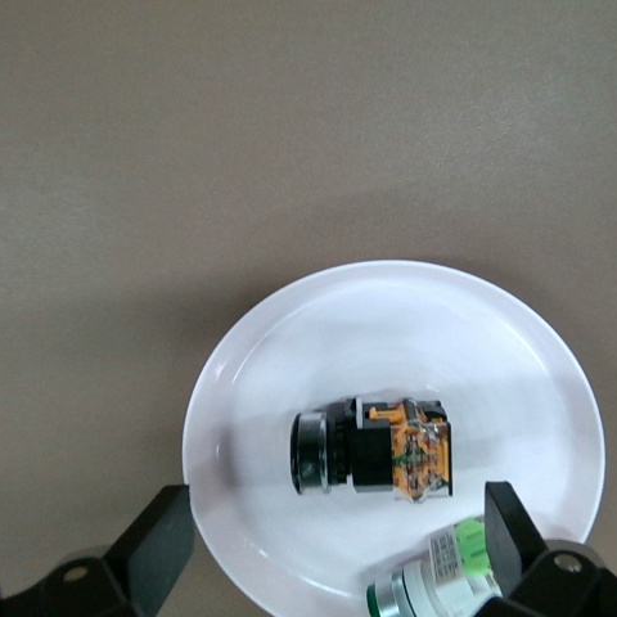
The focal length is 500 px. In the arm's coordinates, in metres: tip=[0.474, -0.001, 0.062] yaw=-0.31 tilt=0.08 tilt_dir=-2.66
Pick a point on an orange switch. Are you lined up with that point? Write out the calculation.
Orange switch: pixel (375, 451)
Where the gripper would land: (349, 435)
Offset right in the image ≈ 0.011 m
Offset up in the image ≈ -0.007 m
Image right, in the arm's axes = (cos(yaw), sin(yaw)) = (cos(-0.31), sin(-0.31)) = (0.952, -0.305)
Image up, in the arm's axes = (-sin(yaw), cos(yaw)) = (0.305, 0.952)
Move = offset right × image right + offset up × image up = 0.011 × (0.952, -0.305) + (-0.007) × (0.305, 0.952) = (0.008, -0.010) m
New position = tip + move = (0.474, -0.001) + (0.008, -0.010) = (0.482, -0.011) m
Length of the move = √(0.008² + (-0.010)²) = 0.013 m
Lined up (within 0.02 m)? 0.013 < 0.02, so yes
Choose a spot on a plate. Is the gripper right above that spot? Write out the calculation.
Plate: pixel (395, 328)
Where the gripper would land: (349, 435)
Offset right in the image ≈ 0.019 m
Offset up in the image ≈ 0.041 m
Image right, in the arm's axes = (cos(yaw), sin(yaw)) = (cos(-0.31), sin(-0.31)) = (0.952, -0.305)
Image up, in the arm's axes = (-sin(yaw), cos(yaw)) = (0.305, 0.952)
Move = offset right × image right + offset up × image up = 0.019 × (0.952, -0.305) + 0.041 × (0.305, 0.952) = (0.031, 0.033) m
New position = tip + move = (0.474, -0.001) + (0.031, 0.033) = (0.505, 0.032) m
Length of the move = √(0.031² + 0.033²) = 0.045 m
Lined up (within 0.02 m)? 0.045 ≥ 0.02, so no
